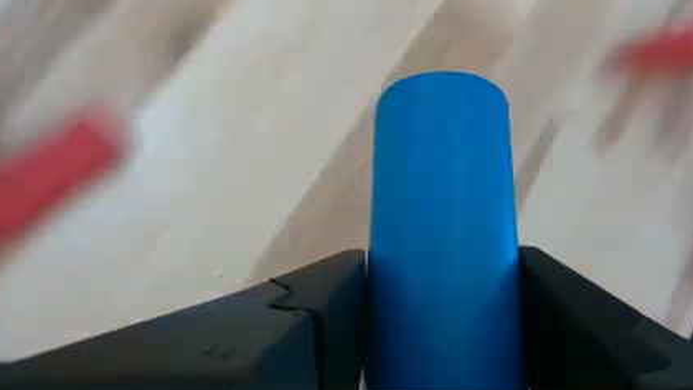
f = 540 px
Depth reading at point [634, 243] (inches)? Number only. 12.3
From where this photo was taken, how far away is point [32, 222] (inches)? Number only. 9.8
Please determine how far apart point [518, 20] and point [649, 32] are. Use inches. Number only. 3.8
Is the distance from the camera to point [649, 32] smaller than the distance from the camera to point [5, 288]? Nope.
